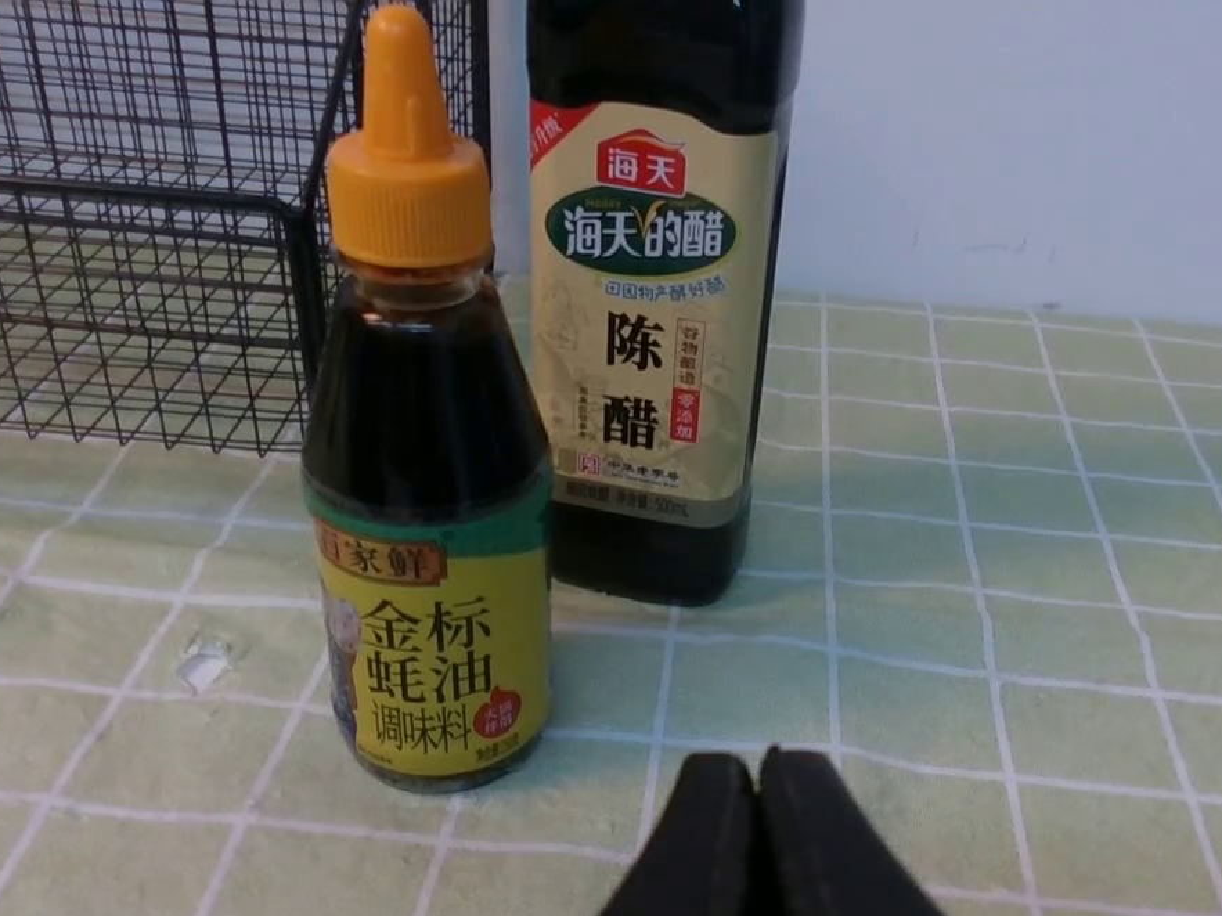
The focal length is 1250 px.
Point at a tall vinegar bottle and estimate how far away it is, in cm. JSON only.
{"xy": [649, 305], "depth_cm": 33.4}
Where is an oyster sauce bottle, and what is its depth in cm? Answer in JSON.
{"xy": [428, 526], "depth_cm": 27.7}
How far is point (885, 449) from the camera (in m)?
0.480
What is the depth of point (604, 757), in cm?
33.9
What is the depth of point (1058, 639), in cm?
39.4
